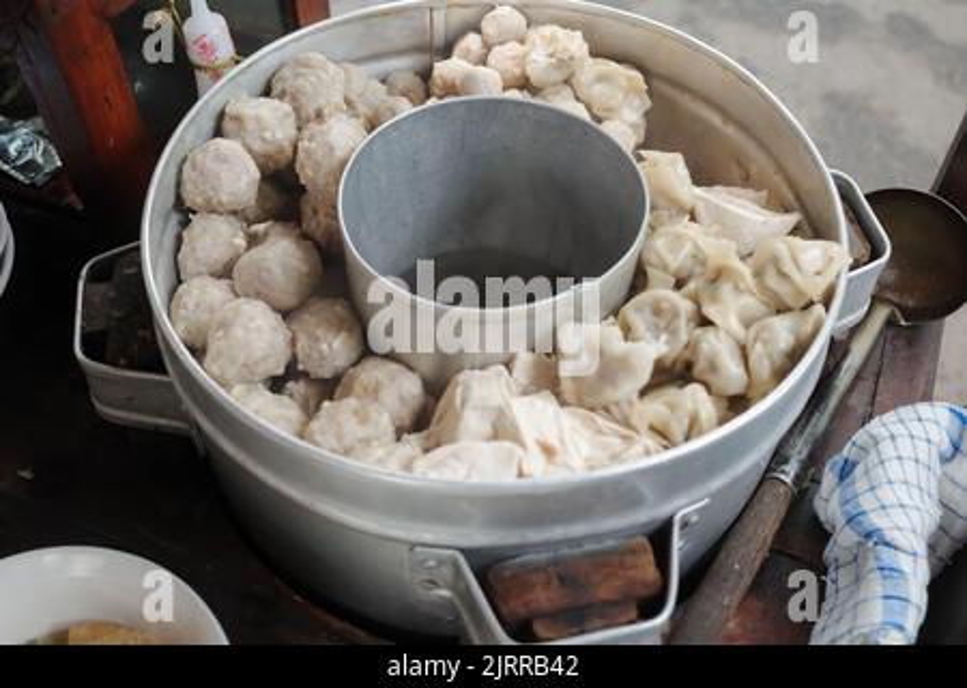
Looking at the picture, what's the actual width of the metal container at pixel (493, 241)? 7.0 inches
Teleop here, how wide is the folded dumpling wrapper at pixel (740, 218) so I can set the jaws? 1.3 inches
Can u tell how long the wooden plank at pixel (572, 581) is 3.1 inches
Which is farther away in this picture, the ladle handle at pixel (770, 497) or the wooden plank at pixel (572, 581)? the ladle handle
Estimate depth: the steamed meatball at pixel (385, 390). 30.2 inches
Tell me the actual length of the steamed meatball at pixel (385, 390). 1.7 inches
